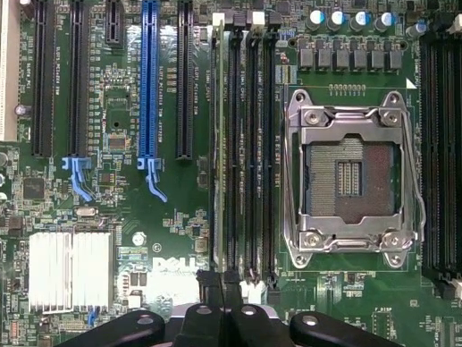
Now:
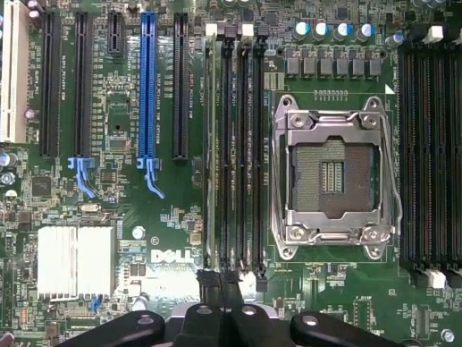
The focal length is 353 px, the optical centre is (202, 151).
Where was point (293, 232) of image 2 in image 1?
[307, 238]
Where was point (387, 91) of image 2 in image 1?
[408, 86]
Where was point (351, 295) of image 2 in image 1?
[370, 306]
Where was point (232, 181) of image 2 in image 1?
[241, 182]
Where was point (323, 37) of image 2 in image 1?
[340, 26]
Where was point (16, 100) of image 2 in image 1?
[5, 95]
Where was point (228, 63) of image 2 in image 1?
[236, 55]
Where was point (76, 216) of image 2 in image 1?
[71, 221]
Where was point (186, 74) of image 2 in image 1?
[190, 67]
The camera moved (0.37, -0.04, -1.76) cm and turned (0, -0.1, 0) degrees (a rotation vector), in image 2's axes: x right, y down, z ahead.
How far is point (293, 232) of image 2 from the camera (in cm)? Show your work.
Match in image 1: (307, 238)
Lens distortion: small
Corrected for the turn = (307, 238) rotated by (0, 0.1, 0) degrees = (308, 238)
Disparity in x = 308 − 293 = 15 px
Pixels from centre = 308 − 202 = 106 px
Depth = (focal length × move right − pixels from centre × move ahead) / disparity = (353 × 0.37 − 106 × (-1.76)) / 15 = (130.61 − (-186.56)) / 15 = 317.17 / 15 = 21.1 cm
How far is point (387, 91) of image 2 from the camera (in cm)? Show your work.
Match in image 1: (408, 86)
Lens distortion: small
Corrected for the turn = (408, 86) rotated by (0, 0.1, 0) degrees = (409, 86)
Disparity in x = 409 − 387 = 22 px
Pixels from centre = 409 − 202 = 207 px
Depth = (focal length × move right − pixels from centre × move ahead) / disparity = (353 × 0.37 − 207 × (-1.76)) / 22 = (130.61 − (-364.32)) / 22 = 494.93 / 22 = 22.5 cm
